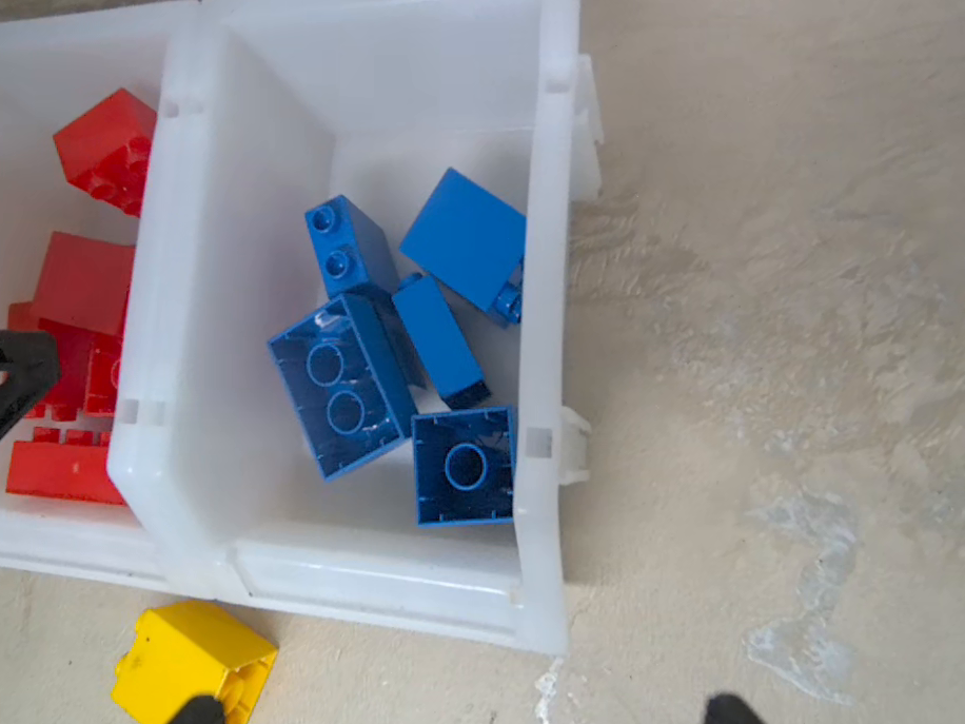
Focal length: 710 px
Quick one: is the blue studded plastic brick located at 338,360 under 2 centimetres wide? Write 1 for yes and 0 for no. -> 0
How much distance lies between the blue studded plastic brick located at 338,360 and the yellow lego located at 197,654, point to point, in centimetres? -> 10.6 centimetres
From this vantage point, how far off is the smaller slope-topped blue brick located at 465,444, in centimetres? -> 21.6 centimetres
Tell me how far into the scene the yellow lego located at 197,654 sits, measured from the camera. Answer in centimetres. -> 24.2 centimetres
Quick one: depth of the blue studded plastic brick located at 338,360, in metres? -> 0.235 metres
